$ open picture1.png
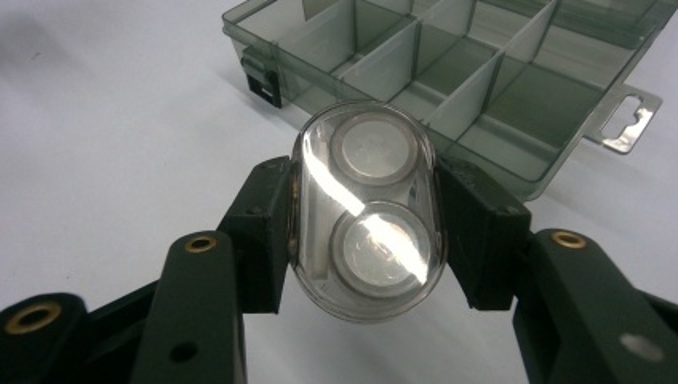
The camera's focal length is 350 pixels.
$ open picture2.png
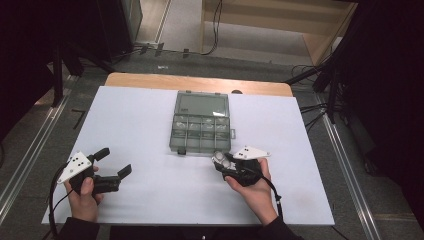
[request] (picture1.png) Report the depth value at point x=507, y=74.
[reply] 17.5 cm.
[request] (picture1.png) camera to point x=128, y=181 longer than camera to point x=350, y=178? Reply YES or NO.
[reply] YES.
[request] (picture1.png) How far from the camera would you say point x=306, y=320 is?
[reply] 14.5 cm.
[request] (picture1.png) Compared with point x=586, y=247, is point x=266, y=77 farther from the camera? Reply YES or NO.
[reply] YES.
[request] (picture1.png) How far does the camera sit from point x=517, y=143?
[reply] 18.7 cm.
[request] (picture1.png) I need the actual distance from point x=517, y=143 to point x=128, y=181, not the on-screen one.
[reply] 21.6 cm.
